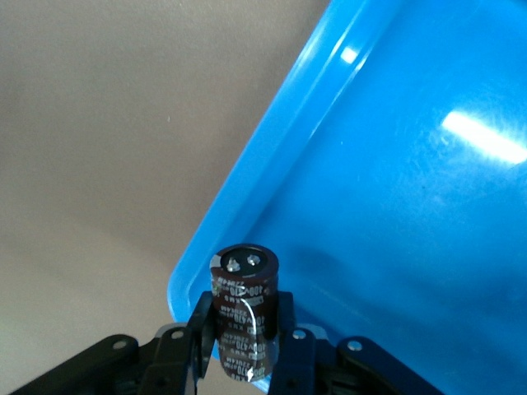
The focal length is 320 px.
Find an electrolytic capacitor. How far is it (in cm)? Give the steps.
Pixel: (244, 313)
Opposite edges: (216, 313), (277, 313)
Size in the image = 277 − 216 = 61 px
Actual size ≈ 2.7 cm
Depth = focal length × actual size ÷ size in the image = 320 × 2.7 ÷ 61 = 14.2 cm
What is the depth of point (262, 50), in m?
0.168
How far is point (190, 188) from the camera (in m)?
0.200
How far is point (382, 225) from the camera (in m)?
0.176
